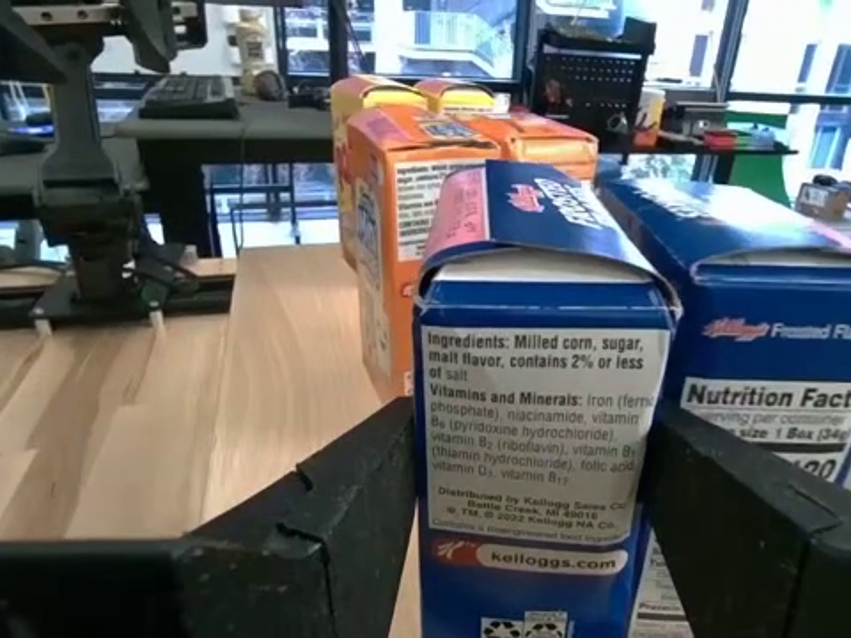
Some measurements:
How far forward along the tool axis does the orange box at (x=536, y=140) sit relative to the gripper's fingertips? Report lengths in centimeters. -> 13.9 cm
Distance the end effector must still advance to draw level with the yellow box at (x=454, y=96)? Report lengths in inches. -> 11.5 in
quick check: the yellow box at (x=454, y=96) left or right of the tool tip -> left
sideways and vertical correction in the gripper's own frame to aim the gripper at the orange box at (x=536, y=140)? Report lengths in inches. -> 0.4 in to the right, then 1.6 in up
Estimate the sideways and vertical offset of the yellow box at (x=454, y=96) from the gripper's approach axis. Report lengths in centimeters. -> 2.7 cm to the left, then 6.0 cm up
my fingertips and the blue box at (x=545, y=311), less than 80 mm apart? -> yep
